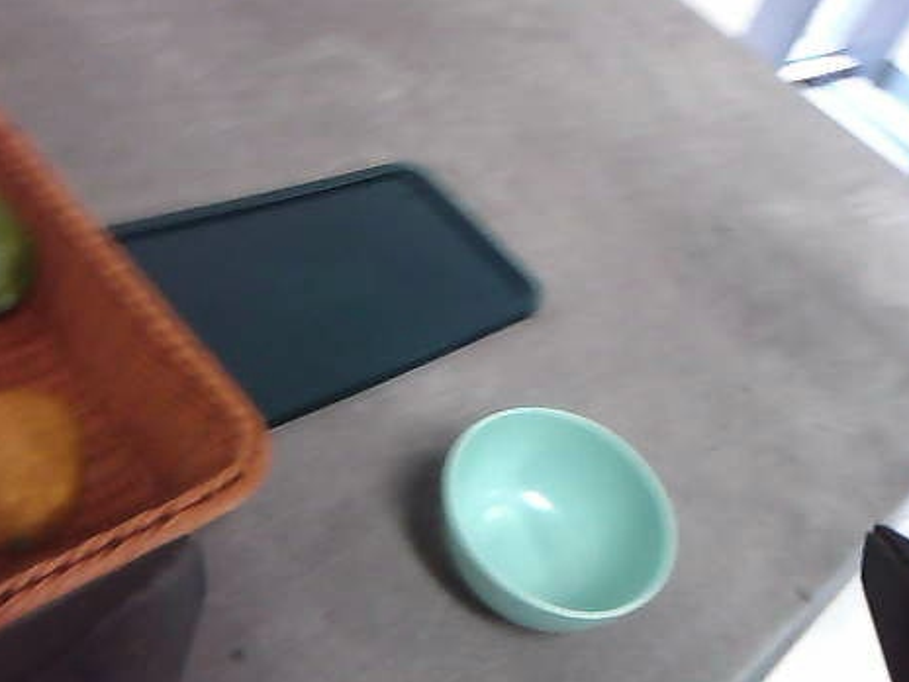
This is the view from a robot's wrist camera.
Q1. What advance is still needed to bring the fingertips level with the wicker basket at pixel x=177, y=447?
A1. The axial distance from the jaws to the wicker basket at pixel x=177, y=447 is 10.4 inches.

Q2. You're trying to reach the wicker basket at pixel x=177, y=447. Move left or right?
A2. From the hand's current position, the wicker basket at pixel x=177, y=447 is to the left.

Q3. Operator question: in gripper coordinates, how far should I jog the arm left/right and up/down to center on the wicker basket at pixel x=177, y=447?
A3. The in-plane displacement from the gripper axis to the wicker basket at pixel x=177, y=447 amounts to 6.6 inches to the left and 4.7 inches down.

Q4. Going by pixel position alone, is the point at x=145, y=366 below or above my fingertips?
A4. The point at x=145, y=366 appears above the fingertips in the picture.

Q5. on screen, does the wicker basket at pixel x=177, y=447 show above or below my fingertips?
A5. The wicker basket at pixel x=177, y=447 appears above the fingertips in the image.

